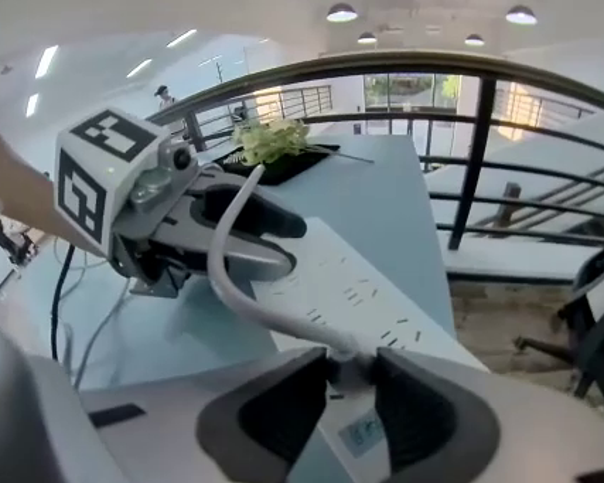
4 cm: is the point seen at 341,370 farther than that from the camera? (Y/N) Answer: Y
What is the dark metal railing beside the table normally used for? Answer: It is normally used to keep people from falling over an edge.
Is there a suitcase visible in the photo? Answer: No, there is not.
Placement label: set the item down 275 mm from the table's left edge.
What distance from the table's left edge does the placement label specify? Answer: The label specifies 275 mm.
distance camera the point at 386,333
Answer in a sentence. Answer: The point at 386,333 lies at roughly 12.0 cm from the camera.
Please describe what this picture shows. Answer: A gripper holds a curved, pale, tube-like item above a light blue table, with a second gripper bearing black-and-white markers nearby and a dark railing in the background.
